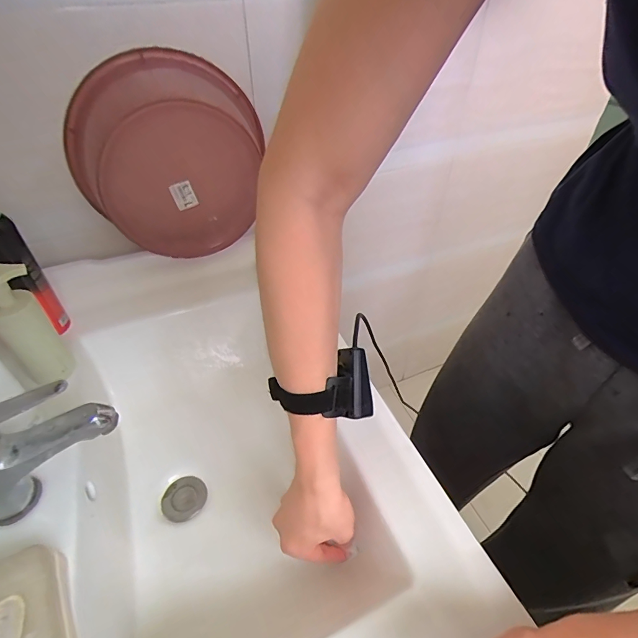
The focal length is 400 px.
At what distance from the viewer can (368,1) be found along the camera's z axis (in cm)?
21.4

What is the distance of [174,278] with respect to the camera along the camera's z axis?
66.4 cm

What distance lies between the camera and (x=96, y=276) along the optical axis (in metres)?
0.636

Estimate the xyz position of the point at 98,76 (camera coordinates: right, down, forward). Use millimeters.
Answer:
(-318, -350, 572)

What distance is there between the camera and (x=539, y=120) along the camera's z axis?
946 millimetres

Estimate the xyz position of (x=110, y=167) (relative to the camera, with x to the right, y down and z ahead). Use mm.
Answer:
(-291, -212, 554)

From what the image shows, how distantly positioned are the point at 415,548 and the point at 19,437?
0.388m

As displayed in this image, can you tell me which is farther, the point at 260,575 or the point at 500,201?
the point at 500,201

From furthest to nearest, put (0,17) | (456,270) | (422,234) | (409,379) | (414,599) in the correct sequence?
(409,379), (456,270), (422,234), (0,17), (414,599)

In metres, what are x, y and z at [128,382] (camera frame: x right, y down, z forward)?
(-0.285, 0.095, 0.594)

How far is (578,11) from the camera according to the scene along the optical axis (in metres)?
0.796

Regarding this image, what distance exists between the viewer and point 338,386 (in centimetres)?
34.6

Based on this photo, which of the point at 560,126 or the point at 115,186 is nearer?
the point at 115,186

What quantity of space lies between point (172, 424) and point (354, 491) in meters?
0.328

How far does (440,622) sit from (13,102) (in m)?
0.879

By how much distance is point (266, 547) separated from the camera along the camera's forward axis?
46.2 centimetres

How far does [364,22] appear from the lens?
0.220 metres

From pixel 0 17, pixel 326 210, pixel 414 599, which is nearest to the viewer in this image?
pixel 326 210

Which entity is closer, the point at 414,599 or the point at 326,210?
the point at 326,210

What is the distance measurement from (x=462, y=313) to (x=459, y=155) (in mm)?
568

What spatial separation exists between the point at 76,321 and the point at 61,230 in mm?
161

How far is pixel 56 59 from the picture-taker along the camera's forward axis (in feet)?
1.894

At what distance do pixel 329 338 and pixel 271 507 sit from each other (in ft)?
0.917
